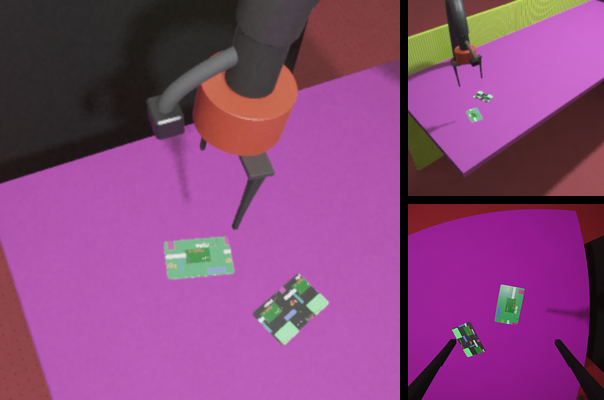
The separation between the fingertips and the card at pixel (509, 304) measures 18 cm.
